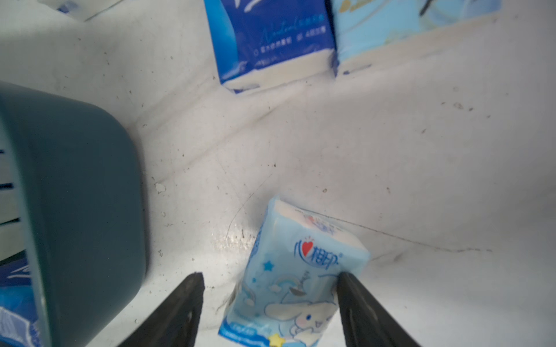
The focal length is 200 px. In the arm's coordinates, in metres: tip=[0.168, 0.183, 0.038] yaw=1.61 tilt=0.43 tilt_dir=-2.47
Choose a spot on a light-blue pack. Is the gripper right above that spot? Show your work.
Light-blue pack: at (282, 305)
Where the gripper would land: (272, 284)
Gap right in the image ≈ 0.006 m
Gap up in the image ≈ -0.007 m
Image right, in the arm's axes = (cos(yaw), sin(yaw)) = (cos(1.61), sin(1.61)) = (-0.039, 0.999)
Image up, in the arm's axes = (-sin(yaw), cos(yaw)) = (-0.999, -0.039)
Move = gap right × image right + gap up × image up = 0.006 × (-0.039, 0.999) + (-0.007) × (-0.999, -0.039) = (0.007, 0.006) m
New position = tip + move = (0.168, 0.183) + (0.007, 0.006) = (0.175, 0.189) m
Length of the move = √(0.007² + 0.006²) = 0.009 m
Lined up (within 0.02 m)? 0.009 < 0.02, so yes
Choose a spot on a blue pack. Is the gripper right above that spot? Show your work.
Blue pack: at (263, 33)
Where the gripper would land: (272, 284)
Gap right in the image ≈ -0.003 m
Gap up in the image ≈ 0.105 m
Image right, in the arm's axes = (cos(yaw), sin(yaw)) = (cos(1.61), sin(1.61)) = (-0.039, 0.999)
Image up, in the arm's axes = (-sin(yaw), cos(yaw)) = (-0.999, -0.039)
Move = gap right × image right + gap up × image up = -0.003 × (-0.039, 0.999) + 0.105 × (-0.999, -0.039) = (-0.105, -0.007) m
New position = tip + move = (0.168, 0.183) + (-0.105, -0.007) = (0.063, 0.176) m
Length of the move = √((-0.105)² + (-0.007)²) = 0.105 m
Lined up (within 0.02 m)? 0.105 ≥ 0.02, so no
